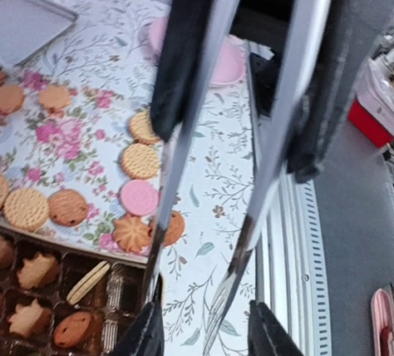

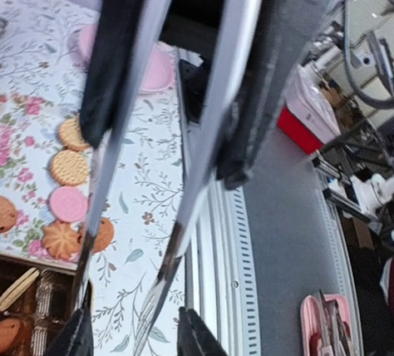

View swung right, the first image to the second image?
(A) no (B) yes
(B) yes
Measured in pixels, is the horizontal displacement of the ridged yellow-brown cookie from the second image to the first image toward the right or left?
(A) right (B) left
(A) right
